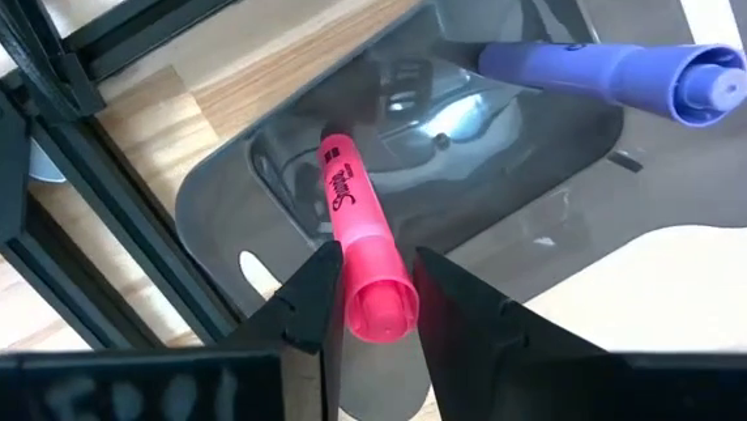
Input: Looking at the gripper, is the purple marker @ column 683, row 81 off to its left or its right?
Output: right
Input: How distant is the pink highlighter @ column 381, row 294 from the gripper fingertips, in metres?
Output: 0.014 metres
